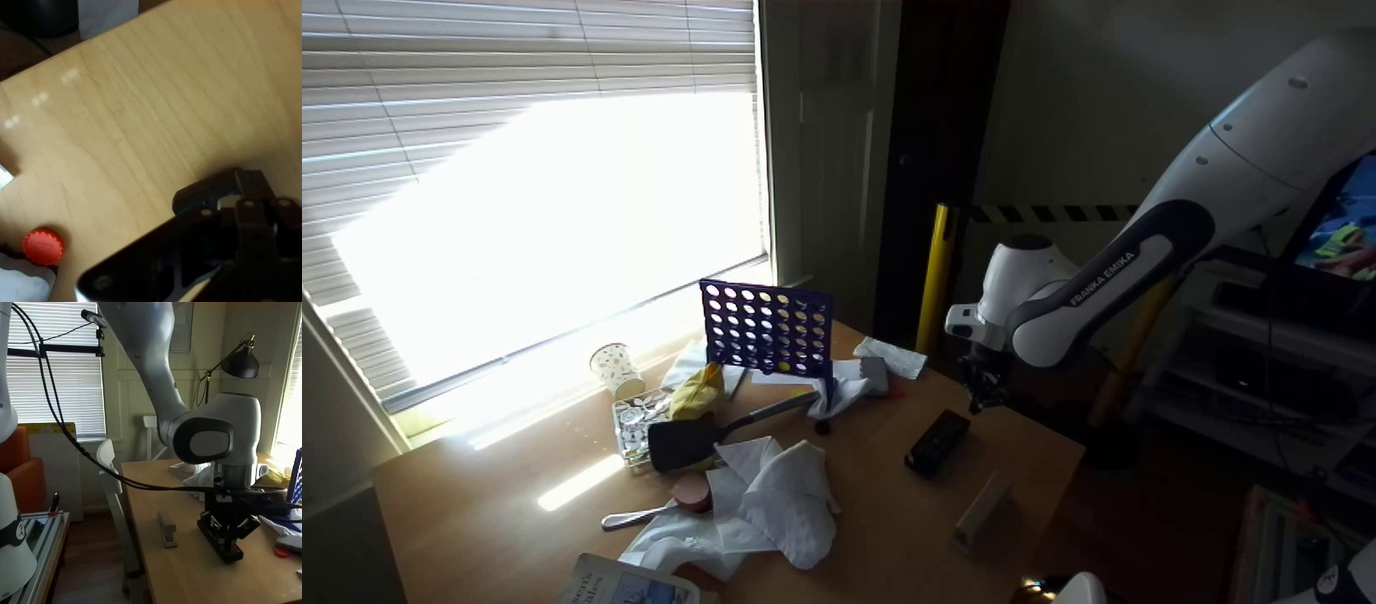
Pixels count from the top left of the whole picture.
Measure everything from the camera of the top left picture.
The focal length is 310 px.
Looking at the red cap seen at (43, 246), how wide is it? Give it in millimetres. 34 millimetres
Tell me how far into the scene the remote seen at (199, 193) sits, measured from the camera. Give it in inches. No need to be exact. 8 inches
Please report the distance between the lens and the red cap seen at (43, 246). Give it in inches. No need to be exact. 10 inches
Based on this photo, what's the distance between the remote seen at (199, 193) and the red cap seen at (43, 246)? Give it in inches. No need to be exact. 5 inches
